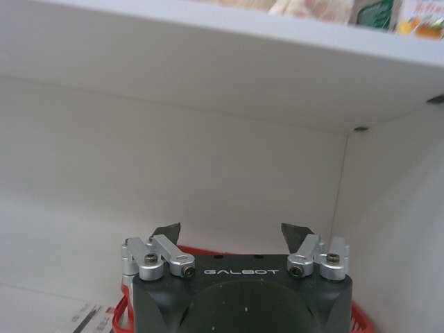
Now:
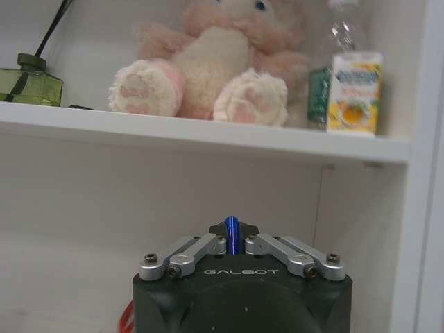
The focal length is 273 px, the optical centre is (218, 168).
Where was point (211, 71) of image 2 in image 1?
hidden
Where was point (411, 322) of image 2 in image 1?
out of view
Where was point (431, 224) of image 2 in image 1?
out of view
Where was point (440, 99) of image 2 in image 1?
out of view
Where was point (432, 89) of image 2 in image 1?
out of view
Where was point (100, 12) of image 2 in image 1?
out of view
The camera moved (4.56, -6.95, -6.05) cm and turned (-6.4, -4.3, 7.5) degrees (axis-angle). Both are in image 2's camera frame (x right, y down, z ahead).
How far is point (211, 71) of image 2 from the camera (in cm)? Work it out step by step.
Same point in image 1: hidden, so can't triangulate
Depth by eye ≈ 31.9 cm
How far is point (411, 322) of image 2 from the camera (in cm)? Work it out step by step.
Same point in image 1: out of view, so can't triangulate
Depth by eye ≈ 20.8 cm
